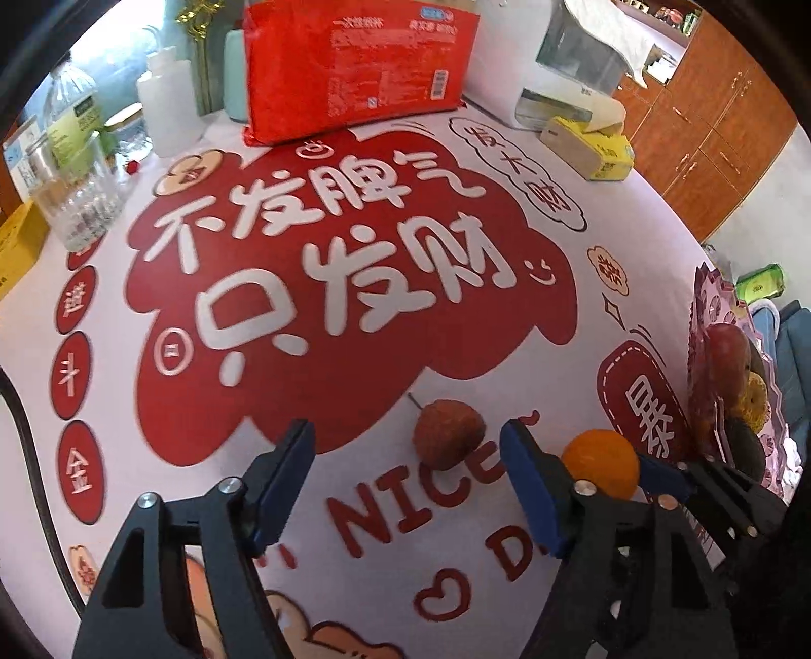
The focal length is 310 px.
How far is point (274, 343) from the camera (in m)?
0.155
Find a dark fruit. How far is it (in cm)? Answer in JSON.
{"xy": [449, 431], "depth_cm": 12.6}
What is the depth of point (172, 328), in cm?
14.5
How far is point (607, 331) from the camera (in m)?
0.203
